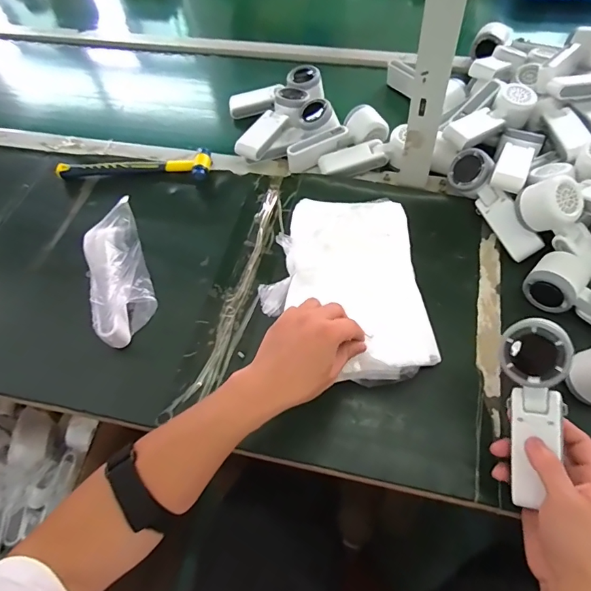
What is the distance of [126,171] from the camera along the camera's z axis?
2.286ft

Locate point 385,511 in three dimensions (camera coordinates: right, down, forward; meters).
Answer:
(0.229, 0.546, 1.062)

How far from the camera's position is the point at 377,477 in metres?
0.437

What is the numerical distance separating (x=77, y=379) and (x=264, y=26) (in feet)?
5.635

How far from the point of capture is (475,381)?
0.477 metres

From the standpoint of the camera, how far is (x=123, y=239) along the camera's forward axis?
0.557 m

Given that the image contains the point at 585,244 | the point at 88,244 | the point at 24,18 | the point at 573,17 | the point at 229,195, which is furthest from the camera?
the point at 24,18

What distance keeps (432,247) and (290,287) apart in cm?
20.4

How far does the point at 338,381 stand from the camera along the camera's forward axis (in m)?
0.478

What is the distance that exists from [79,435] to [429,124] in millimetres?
693

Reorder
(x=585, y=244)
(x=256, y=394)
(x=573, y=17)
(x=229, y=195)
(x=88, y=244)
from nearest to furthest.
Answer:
(x=256, y=394) → (x=585, y=244) → (x=88, y=244) → (x=229, y=195) → (x=573, y=17)

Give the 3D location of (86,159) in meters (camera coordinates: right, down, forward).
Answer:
(-0.344, -0.224, 0.720)

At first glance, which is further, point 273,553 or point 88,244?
point 273,553

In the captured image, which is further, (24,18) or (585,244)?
(24,18)

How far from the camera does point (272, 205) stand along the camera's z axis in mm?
632

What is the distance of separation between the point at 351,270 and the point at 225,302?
0.574 feet

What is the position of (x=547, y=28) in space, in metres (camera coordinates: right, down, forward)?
(0.600, -0.634, 0.976)

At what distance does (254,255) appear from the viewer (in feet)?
1.942

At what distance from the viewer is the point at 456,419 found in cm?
45.8

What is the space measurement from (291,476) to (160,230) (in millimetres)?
458

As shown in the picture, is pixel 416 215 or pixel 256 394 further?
pixel 416 215

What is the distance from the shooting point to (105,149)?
742mm

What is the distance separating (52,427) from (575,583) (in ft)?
2.334
